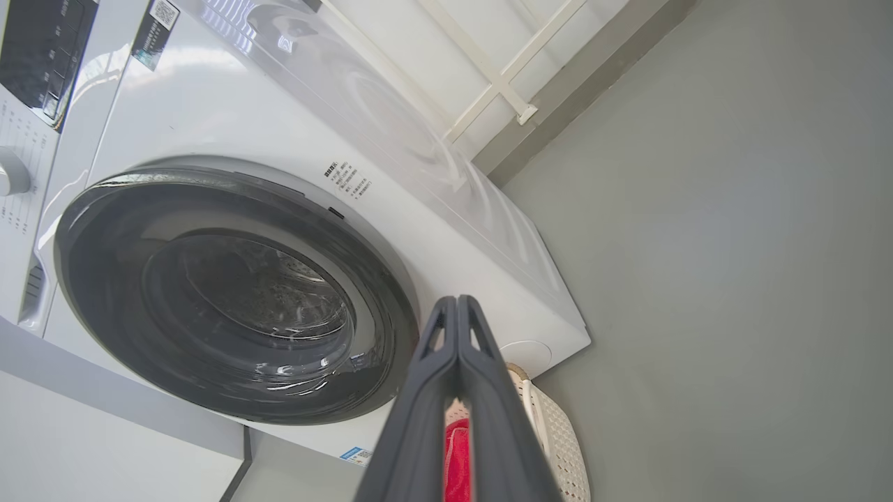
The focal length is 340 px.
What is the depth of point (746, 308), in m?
0.420
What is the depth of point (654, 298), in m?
0.526
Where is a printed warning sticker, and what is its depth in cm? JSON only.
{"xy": [354, 457], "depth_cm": 70.5}
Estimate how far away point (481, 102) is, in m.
1.054
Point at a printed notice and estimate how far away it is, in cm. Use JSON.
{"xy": [342, 173], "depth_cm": 36.5}
